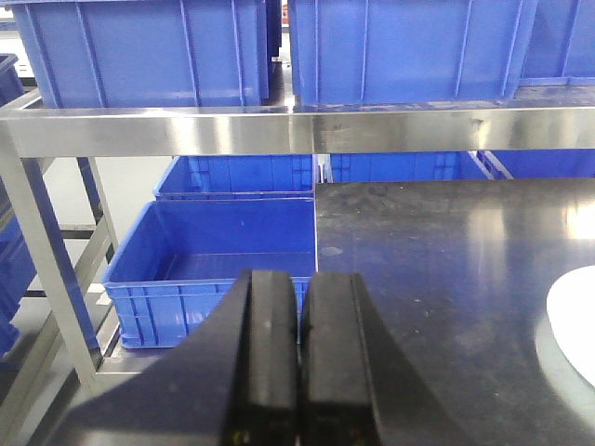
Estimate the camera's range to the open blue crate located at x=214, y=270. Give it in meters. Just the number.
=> 1.178
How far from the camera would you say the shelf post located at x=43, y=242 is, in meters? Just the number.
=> 0.728
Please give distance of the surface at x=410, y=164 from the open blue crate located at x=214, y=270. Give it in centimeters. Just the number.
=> 62.8
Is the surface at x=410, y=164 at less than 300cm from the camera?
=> Yes
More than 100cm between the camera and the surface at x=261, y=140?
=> No
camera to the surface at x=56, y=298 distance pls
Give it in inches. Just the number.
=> 31.2
